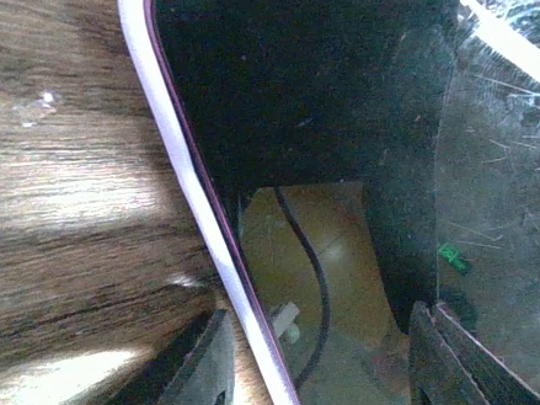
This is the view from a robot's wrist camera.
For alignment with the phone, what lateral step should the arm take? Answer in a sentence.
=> The left/right displacement of the phone relative to the tool tip is 1.7 centimetres right.
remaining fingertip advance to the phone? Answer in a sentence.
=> The approach depth from the fingertips to the phone is about 2.1 centimetres.
